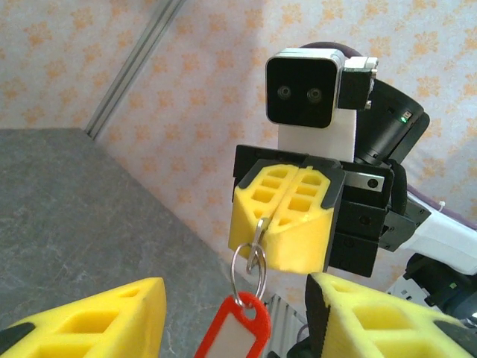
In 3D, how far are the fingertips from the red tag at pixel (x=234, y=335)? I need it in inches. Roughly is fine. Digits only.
1
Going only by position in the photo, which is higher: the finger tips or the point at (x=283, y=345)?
the finger tips
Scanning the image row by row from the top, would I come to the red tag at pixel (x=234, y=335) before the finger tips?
no
